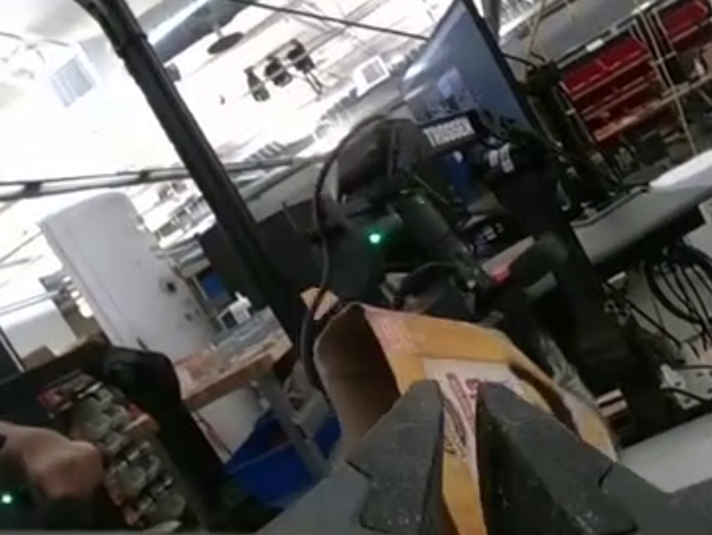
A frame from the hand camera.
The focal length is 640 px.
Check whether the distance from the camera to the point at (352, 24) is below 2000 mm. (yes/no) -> No.
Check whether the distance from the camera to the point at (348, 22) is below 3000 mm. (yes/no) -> No.
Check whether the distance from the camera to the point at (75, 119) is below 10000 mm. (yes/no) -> Yes.
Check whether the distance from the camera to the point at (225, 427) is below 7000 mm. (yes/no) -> Yes.
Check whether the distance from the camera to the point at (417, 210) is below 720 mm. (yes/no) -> Yes.
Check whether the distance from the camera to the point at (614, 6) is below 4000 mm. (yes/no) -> No.
